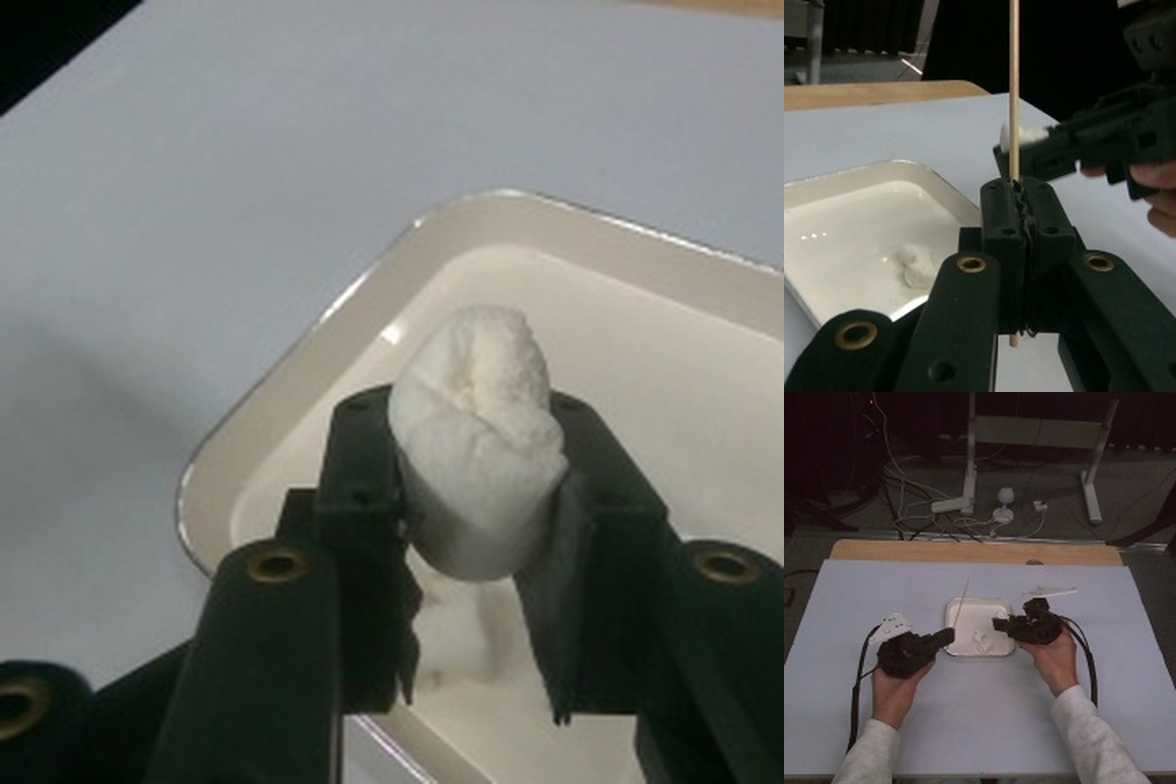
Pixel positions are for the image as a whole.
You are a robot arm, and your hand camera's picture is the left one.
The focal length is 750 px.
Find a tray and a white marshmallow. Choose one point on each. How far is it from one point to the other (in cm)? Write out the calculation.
Tray: pixel (757, 345), depth: about 19.9 cm
White marshmallow: pixel (479, 427), depth: about 9.0 cm
Difference across the image: about 9.1 cm
Depth difference = 19.9 - 9.0 = 10.9 cm
Straight-line distance = sqrt(difference across the image^2 + depth difference^2) = sqrt(9.1^2 + 10.9^2) = 14.2 cm
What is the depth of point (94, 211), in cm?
34.5
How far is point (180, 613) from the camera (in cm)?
20.9
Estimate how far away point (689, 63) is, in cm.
27.8
